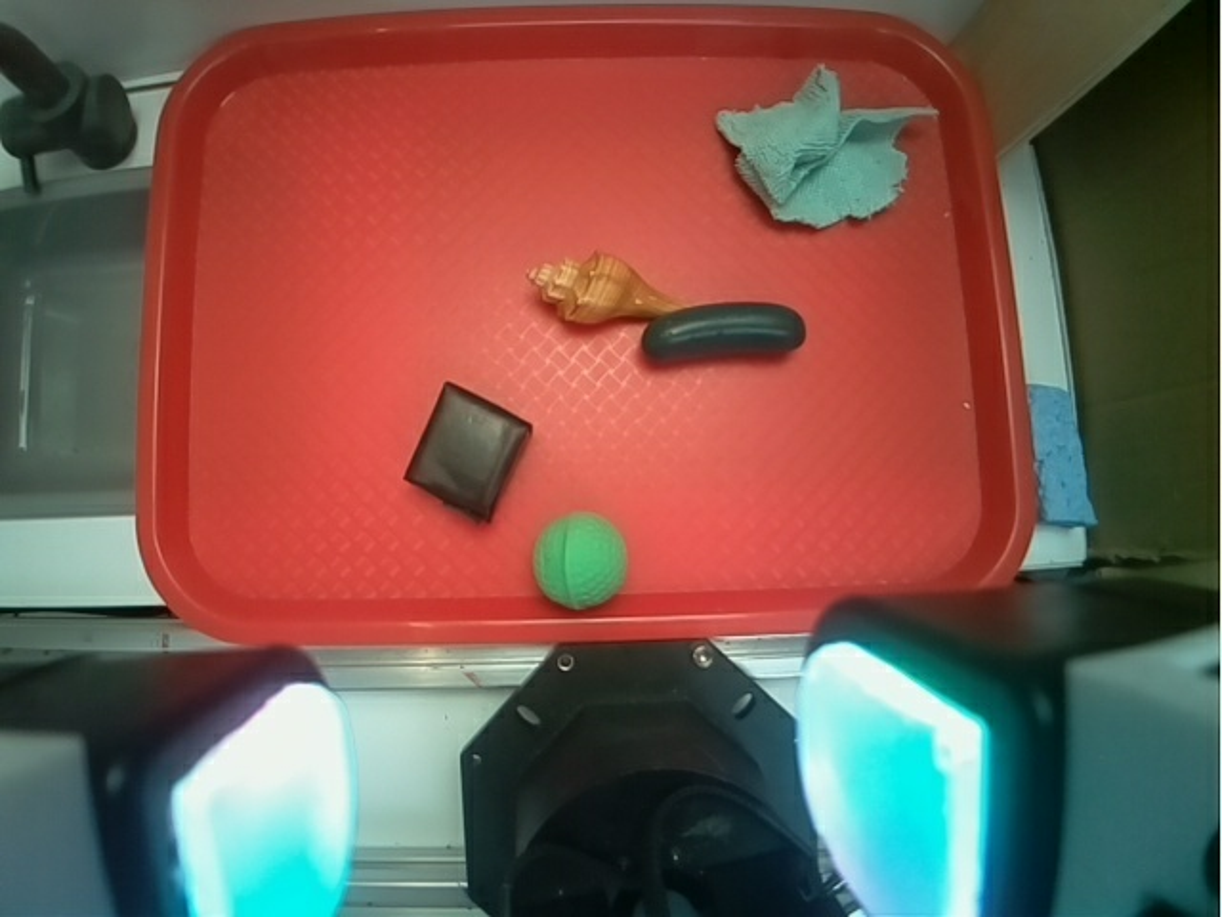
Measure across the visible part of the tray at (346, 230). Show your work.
Physical size ≈ 41.3 cm
Edges: (144, 331), (1015, 316)
Size in pixels = sqrt((1015 - 144)^2 + (331 - 316)^2) = 871 px
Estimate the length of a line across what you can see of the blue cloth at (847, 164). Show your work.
Physical size ≈ 7.2 cm
Edges: (807, 81), (872, 215)
Size in pixels = sqrt((872 - 807)^2 + (215 - 81)^2) = 149 px
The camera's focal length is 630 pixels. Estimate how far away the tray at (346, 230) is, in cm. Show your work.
Distance from the camera = focal length * physical size / size in pixels = 630 * 41.3 / 871 = 29.9 cm
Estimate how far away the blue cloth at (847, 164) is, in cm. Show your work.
Distance from the camera = focal length * physical size / size in pixels = 630 * 7.2 / 149 = 30.4 cm
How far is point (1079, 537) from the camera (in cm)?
29.7
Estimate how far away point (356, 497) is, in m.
0.294
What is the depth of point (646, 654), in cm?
28.2
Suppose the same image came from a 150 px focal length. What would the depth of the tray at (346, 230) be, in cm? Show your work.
Distance from the camera = focal length * physical size / size in pixels = 150 * 41.3 / 871 = 7.1 cm
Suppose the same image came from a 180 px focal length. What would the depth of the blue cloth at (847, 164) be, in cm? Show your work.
Distance from the camera = focal length * physical size / size in pixels = 180 * 7.2 / 149 = 8.7 cm
